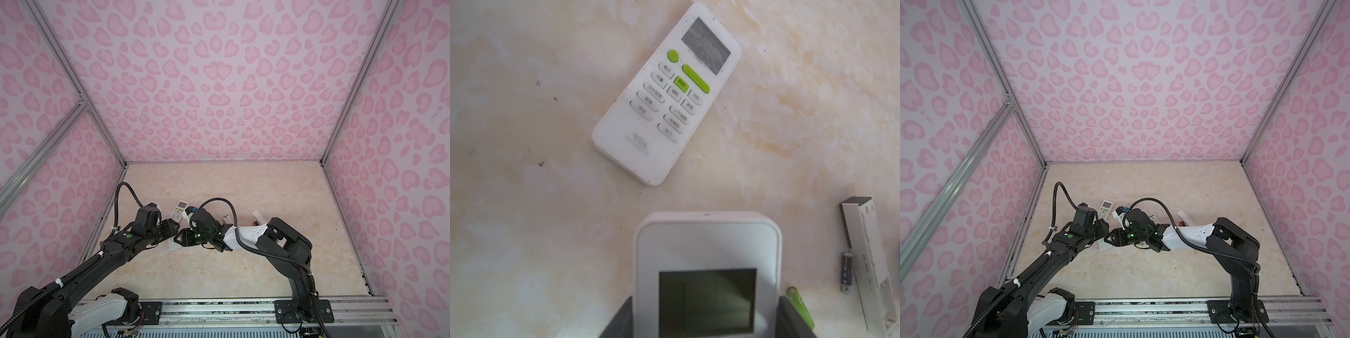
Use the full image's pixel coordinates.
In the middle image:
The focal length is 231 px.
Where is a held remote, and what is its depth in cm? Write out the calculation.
Location: (707, 251)
Endpoints: (631, 298), (778, 298)
Span in pixels = 778 − 631 = 147 px
Actual span ≈ 5.4 cm
Depth = focal length × actual span / span in pixels = 231 × 5.4 / 147 = 8.5 cm
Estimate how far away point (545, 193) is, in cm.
14.6
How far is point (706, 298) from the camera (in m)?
0.08
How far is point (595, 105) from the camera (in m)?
0.16
